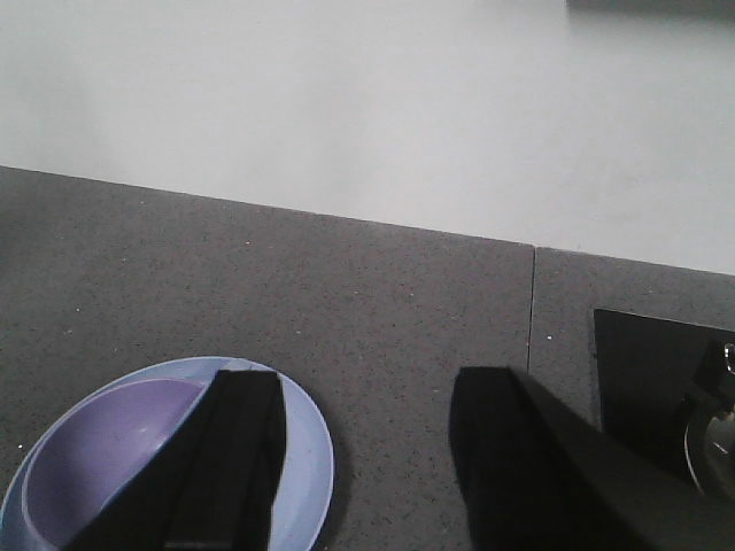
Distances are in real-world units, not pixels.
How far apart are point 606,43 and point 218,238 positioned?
473 millimetres

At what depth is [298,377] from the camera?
51.8 centimetres

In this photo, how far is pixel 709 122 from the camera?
559 millimetres

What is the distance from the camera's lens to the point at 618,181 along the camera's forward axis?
617 millimetres

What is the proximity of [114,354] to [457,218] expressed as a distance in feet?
1.33

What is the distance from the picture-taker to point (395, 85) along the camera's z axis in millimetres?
621

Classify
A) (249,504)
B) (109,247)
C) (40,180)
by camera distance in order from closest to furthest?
(249,504) < (109,247) < (40,180)

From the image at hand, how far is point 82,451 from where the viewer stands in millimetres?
425

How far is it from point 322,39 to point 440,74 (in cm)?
13.2

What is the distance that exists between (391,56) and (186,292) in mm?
334

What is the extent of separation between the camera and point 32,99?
2.521 ft

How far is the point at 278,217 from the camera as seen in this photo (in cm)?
73.9

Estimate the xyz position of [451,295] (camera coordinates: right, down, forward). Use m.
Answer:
(0.093, 0.042, 0.611)

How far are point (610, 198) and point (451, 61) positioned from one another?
229 mm

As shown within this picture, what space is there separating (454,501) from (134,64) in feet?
1.97

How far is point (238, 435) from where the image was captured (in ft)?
0.29

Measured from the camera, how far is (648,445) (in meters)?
0.45

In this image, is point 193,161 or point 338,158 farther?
point 193,161

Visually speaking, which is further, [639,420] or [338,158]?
[338,158]

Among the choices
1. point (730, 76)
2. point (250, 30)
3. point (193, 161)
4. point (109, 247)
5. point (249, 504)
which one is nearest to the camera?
point (249, 504)

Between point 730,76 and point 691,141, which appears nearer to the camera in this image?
point 730,76

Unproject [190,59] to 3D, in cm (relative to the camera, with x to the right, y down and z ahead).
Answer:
(-20.3, -23.1, 67.0)

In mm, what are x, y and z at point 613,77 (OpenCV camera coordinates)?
(242, -175, 560)
